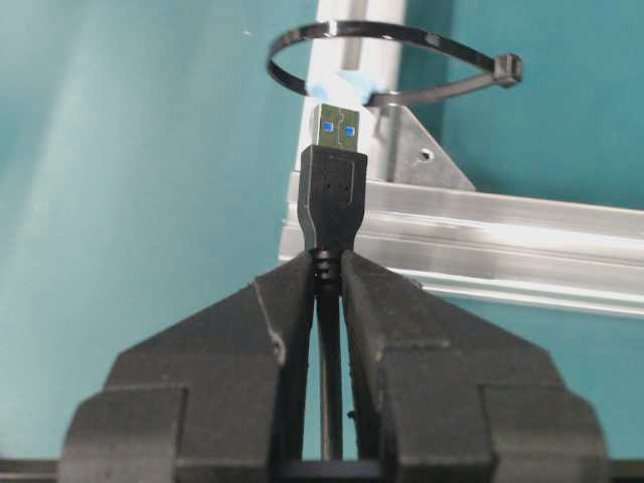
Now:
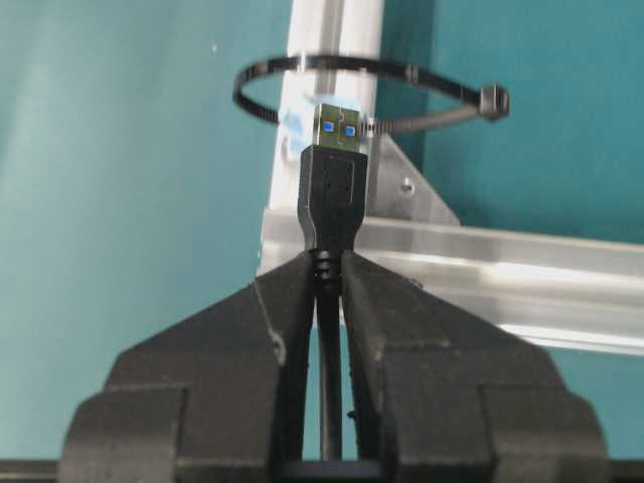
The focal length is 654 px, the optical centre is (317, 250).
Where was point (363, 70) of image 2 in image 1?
[387, 38]
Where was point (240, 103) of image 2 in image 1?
[272, 72]
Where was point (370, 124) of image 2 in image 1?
[392, 93]
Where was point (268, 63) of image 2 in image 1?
[299, 31]
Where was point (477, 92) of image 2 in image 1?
[492, 60]
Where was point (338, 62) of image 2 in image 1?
[364, 29]
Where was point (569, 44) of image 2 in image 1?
[581, 27]
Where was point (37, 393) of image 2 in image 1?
[76, 346]
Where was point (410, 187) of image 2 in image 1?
[428, 155]
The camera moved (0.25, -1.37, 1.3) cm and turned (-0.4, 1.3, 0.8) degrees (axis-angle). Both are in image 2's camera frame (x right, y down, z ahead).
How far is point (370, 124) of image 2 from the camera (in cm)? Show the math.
Match in image 1: (392, 93)
Lens distortion: small
Corrected for the turn = (392, 93) rotated by (0.4, -1.3, -0.8) degrees = (375, 88)
Shift in y = 88 - 124 = -36 px
Pixels from centre = 88 - 250 = -162 px
Depth = (focal length × move down - pixels from centre × move ahead) / shift = (654 × (-1.37) - (-162) × 1.3) / (-36) = (-895.98 - (-210.6)) / (-36) = -685.38 / (-36) = 19.0 cm
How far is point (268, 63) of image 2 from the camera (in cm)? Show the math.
Match in image 1: (299, 31)
Lens distortion: small
Corrected for the turn = (299, 31) rotated by (0.4, -1.3, -0.8) degrees = (281, 26)
Shift in y = 26 - 63 = -37 px
Pixels from centre = 26 - 250 = -224 px
Depth = (focal length × move down - pixels from centre × move ahead) / shift = (654 × (-1.37) - (-224) × 1.3) / (-37) = (-895.98 - (-291.2)) / (-37) = -604.78 / (-37) = 16.3 cm
